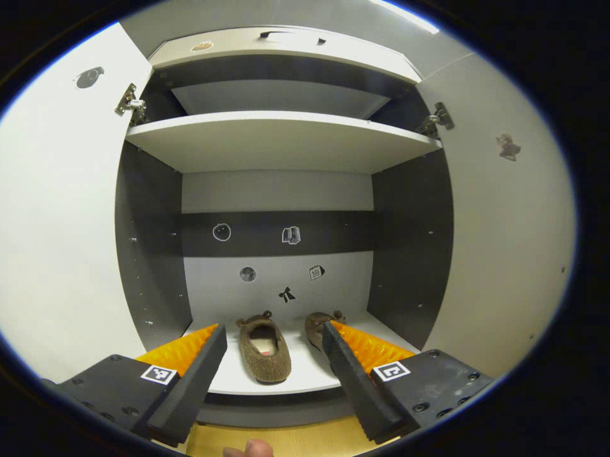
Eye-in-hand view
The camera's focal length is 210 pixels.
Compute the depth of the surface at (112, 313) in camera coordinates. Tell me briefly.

Roughly 131 mm from the viewpoint.

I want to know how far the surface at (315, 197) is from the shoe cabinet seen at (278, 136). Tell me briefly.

Just about 244 mm.

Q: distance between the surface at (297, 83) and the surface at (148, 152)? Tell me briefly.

Roughly 325 mm in a straight line.

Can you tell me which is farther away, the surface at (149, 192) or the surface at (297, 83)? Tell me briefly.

Farther: the surface at (297, 83)

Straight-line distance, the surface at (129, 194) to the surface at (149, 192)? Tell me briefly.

Just about 64 mm.

